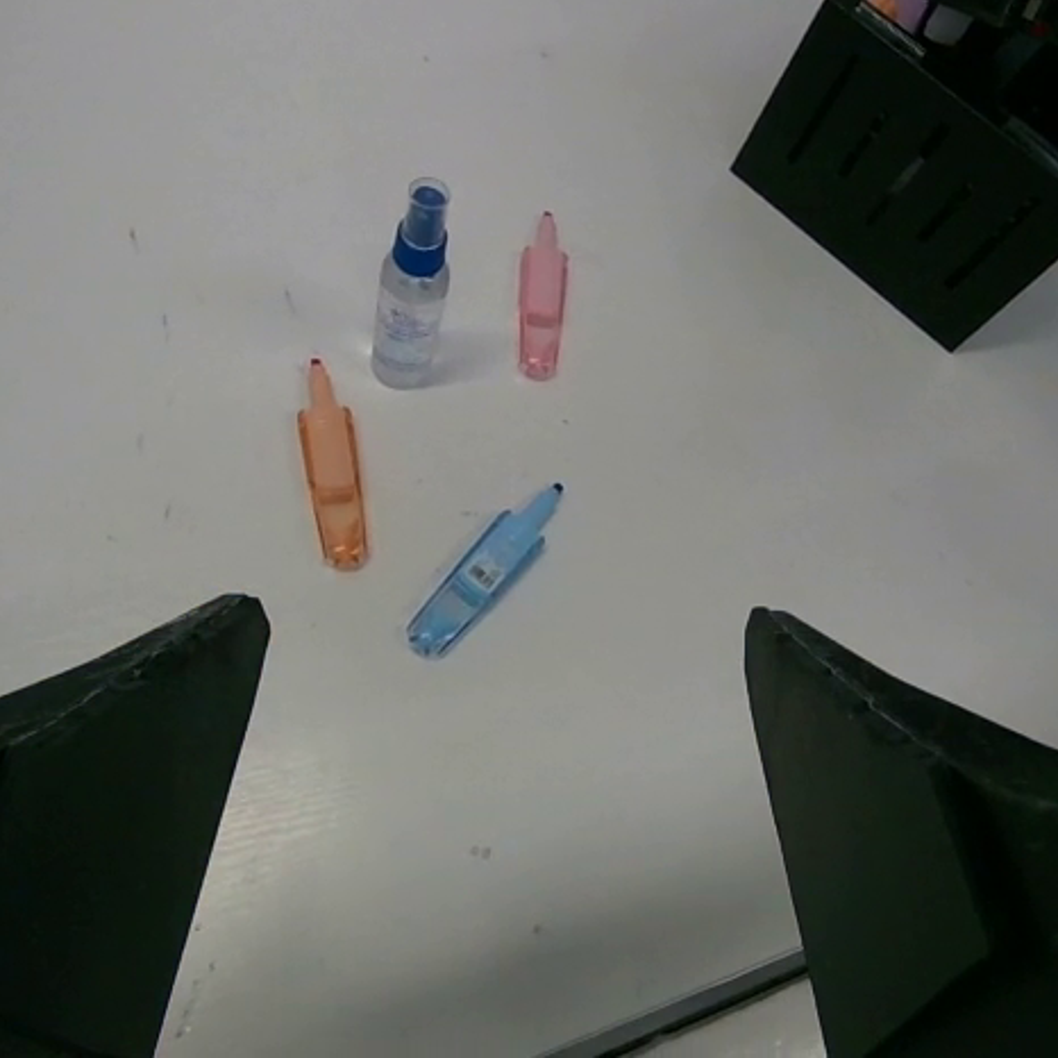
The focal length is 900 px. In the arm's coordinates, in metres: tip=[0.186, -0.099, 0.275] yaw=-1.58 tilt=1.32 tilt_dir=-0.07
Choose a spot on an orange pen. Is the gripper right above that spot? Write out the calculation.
Orange pen: at (325, 423)
Going straight down, the gripper lands at: (379, 812)
Error right in the image ~ -0.042 m
Error up in the image ~ 0.181 m
Image right, in the arm's axes = (cos(yaw), sin(yaw)) = (cos(-1.58), sin(-1.58)) = (-0.009, -1.000)
Image up, in the arm's axes = (-sin(yaw), cos(yaw)) = (1.000, -0.009)
Move = error right * image right + error up * image up = -0.042 * (-0.009, -1.000) + 0.181 * (1.000, -0.009) = (0.181, 0.040) m
Goal = tip + move = (0.186, -0.099) + (0.181, 0.040) = (0.367, -0.059) m
Length of the move = sqrt(0.181**2 + 0.040**2) = 0.185 m
Lined up (within 0.02 m)? 0.185 >= 0.02, so no
